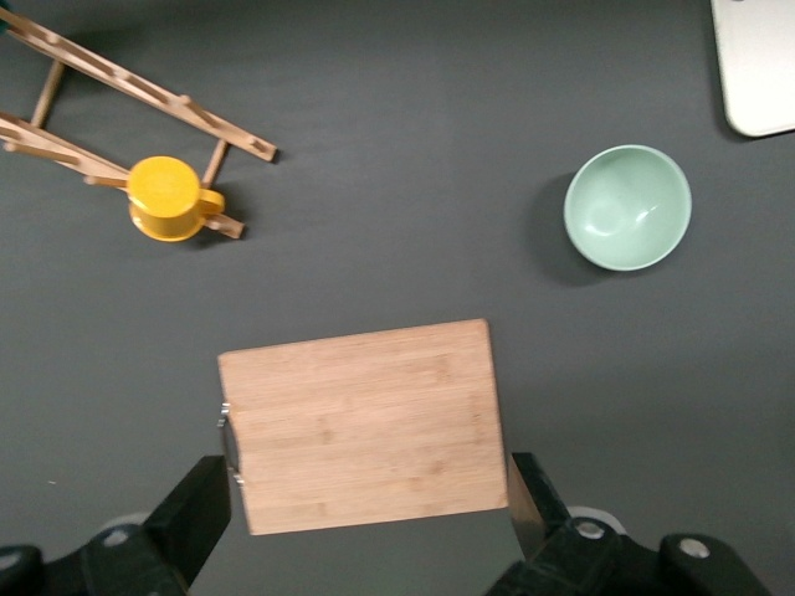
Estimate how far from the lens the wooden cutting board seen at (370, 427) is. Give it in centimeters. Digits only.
59.5
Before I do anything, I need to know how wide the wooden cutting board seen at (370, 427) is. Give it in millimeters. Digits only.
326
